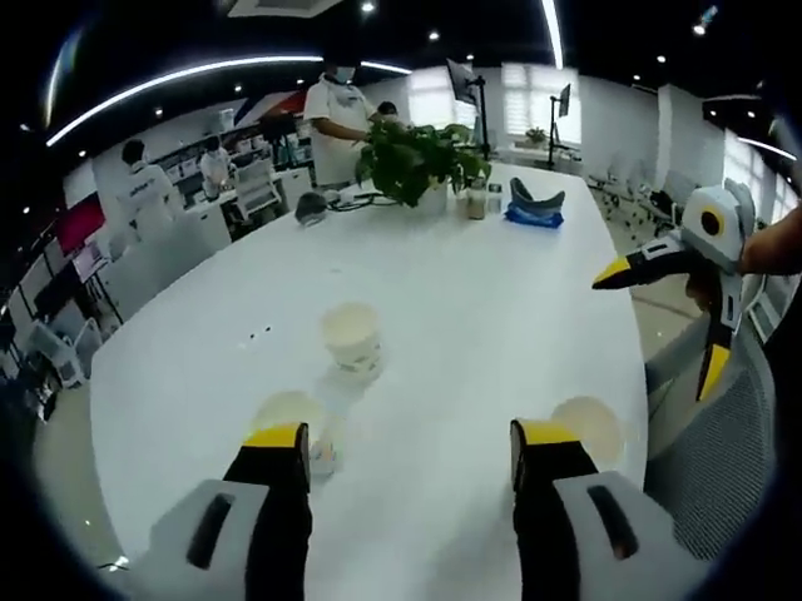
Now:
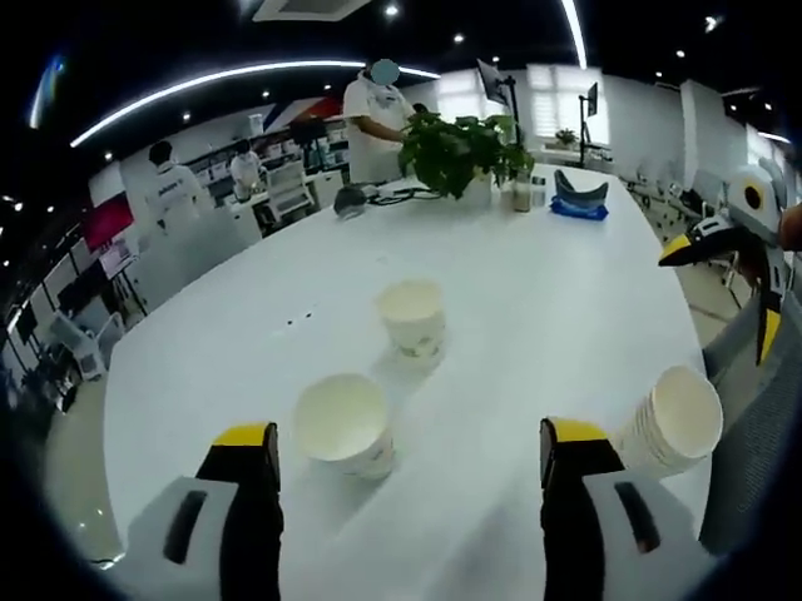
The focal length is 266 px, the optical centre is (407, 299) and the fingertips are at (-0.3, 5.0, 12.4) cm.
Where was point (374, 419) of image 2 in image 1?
[315, 430]
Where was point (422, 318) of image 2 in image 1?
[356, 342]
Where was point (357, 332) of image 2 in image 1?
[309, 347]
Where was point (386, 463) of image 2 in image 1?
[327, 464]
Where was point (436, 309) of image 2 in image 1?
[369, 334]
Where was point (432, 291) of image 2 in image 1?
[369, 314]
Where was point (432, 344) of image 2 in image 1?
[369, 362]
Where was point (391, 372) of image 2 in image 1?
[335, 385]
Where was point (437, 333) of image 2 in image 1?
[373, 353]
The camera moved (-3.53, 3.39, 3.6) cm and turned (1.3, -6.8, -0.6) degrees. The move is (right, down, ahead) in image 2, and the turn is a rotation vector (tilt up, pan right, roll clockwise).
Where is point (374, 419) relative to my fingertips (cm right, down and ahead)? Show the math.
Same point in image 1: (315, 430)
Lens distortion: too large to triangulate
Depth ≈ 16.0 cm
Right of the camera ≈ -2.1 cm
Down from the camera ≈ 7.9 cm
Offset = (right, down, depth) - fingertips = (-2.1, 7.9, 16.0) - (-0.3, 5.0, 12.4) = (-1.8, 2.9, 3.6) cm
Would closing now pinch that exact spot? no
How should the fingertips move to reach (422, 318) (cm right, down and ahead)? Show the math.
Same point in image 1: (356, 342)
Lens distortion: too large to triangulate
Depth ≈ 24.3 cm
Right of the camera = (x - centre x) * depth / focal length = (422 - 407) * 24.3 / 266 = 1.4 cm
Down from the camera = (y - centre y) * depth / focal length = (318 - 299) * 24.3 / 266 = 1.7 cm
Offset = (right, down, depth) - fingertips = (1.4, 1.7, 24.3) - (-0.3, 5.0, 12.4) = (1.7, -3.3, 11.9) cm
Would closing now pinch that exact spot? no
